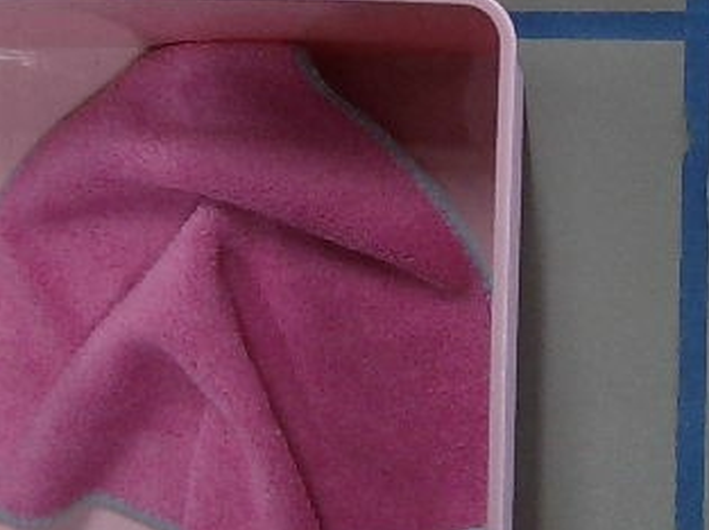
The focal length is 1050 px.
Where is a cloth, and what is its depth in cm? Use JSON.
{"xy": [214, 325], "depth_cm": 36.8}
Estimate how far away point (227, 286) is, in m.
0.387
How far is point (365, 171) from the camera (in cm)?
38.0
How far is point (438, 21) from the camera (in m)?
0.323
